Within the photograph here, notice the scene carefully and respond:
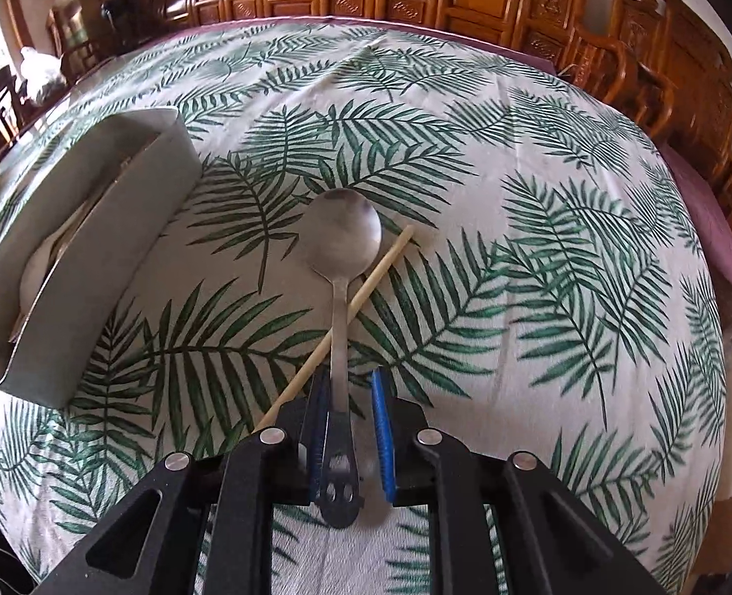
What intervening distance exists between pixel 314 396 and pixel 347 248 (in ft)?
0.28

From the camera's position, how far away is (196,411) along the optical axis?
12.3 cm

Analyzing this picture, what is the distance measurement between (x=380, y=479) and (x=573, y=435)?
0.10 meters

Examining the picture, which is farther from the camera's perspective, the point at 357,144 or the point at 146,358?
the point at 357,144

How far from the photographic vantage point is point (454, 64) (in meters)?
0.31

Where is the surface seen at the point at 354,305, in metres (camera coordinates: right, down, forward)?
(-0.006, 0.004, 0.150)

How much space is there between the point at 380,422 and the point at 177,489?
6.1cm

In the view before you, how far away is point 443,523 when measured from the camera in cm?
5.0

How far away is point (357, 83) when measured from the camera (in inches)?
10.22

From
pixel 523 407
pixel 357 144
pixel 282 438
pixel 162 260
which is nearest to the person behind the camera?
pixel 282 438

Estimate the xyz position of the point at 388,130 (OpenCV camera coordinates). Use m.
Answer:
(0.019, -0.131, 0.221)

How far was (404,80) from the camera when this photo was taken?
270 mm

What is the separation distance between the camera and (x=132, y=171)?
0.407ft

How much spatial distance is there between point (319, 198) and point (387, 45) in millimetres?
346

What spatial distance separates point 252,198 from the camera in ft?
0.60

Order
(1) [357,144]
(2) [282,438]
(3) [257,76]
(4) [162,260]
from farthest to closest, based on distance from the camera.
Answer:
1. (3) [257,76]
2. (1) [357,144]
3. (4) [162,260]
4. (2) [282,438]

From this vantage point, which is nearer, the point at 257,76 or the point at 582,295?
the point at 582,295

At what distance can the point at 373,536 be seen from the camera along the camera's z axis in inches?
4.07

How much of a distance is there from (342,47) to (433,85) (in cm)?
16.2

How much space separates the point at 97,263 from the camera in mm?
120

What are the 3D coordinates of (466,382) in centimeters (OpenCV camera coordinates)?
(4.7, 3.9, 13.6)

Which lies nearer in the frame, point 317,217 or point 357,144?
point 317,217

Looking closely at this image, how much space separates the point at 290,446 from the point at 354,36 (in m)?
0.52
